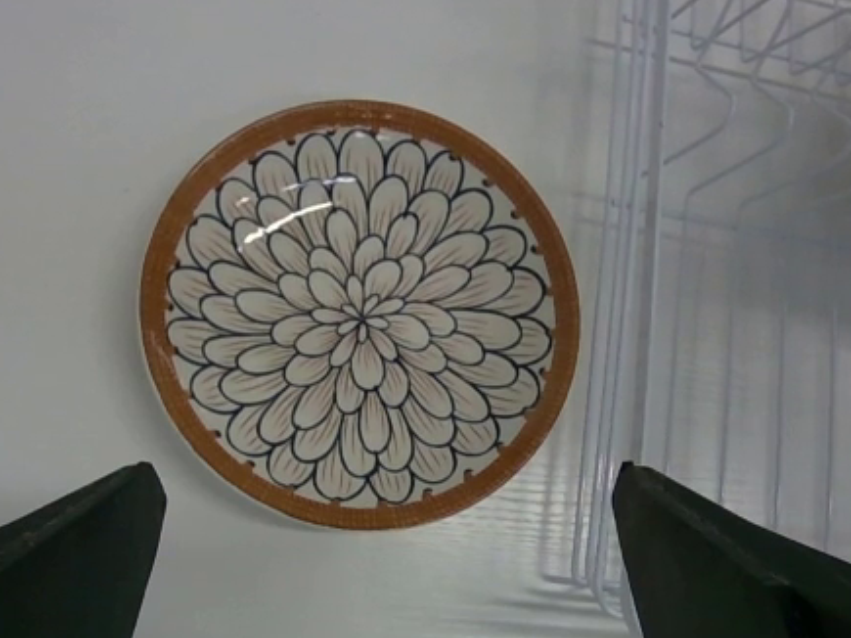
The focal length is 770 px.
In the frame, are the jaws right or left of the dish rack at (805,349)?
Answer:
left
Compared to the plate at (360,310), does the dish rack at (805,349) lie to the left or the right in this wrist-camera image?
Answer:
right
